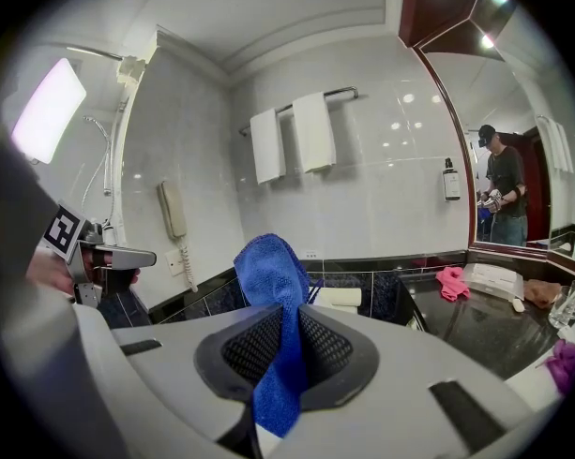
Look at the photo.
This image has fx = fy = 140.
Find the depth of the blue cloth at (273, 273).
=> About 11.0 cm.
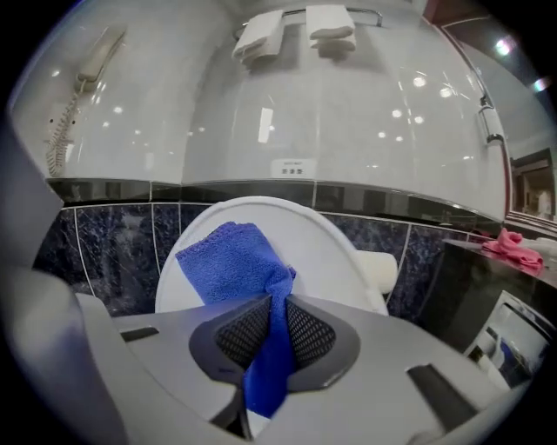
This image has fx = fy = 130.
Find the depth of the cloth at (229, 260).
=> About 10.4 cm.
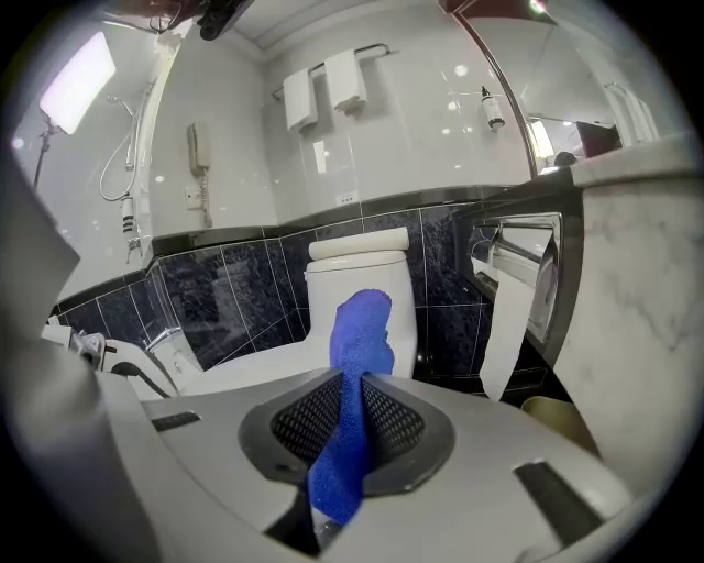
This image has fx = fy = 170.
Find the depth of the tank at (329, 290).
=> About 57.1 cm.
